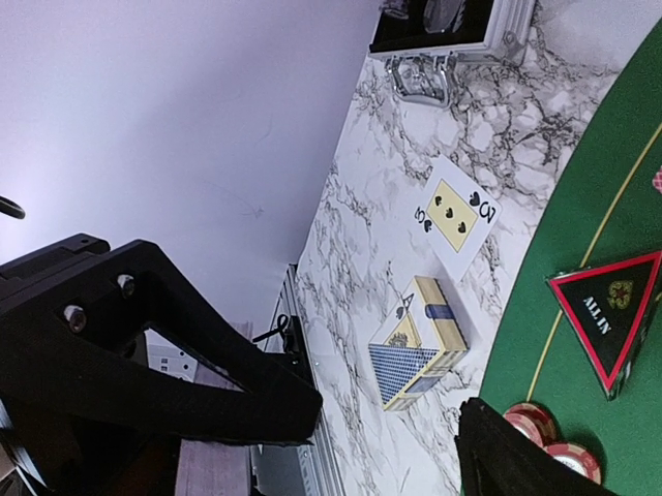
Prompt: To narrow the gap between the face-up card at [455, 212] and the triangular marker at [610, 310] by nudging only the triangular marker at [610, 310], which side of the triangular marker at [610, 310] do you touch, right or left, in the camera's view? Answer in JSON.
Response: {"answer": "right"}

Prompt: If you numbered the face-up card at [455, 212] and the triangular marker at [610, 310] from right to left, which would get number 1: the face-up card at [455, 212] or the triangular marker at [610, 310]? Answer in JSON.
Response: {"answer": "the triangular marker"}

Prompt: A robot must accept the correct claim about distance to the camera. Which does it accept: the triangular marker at [610, 310] is nearer or the face-up card at [455, 212] is nearer? Answer in JSON.
Response: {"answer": "the triangular marker is nearer"}

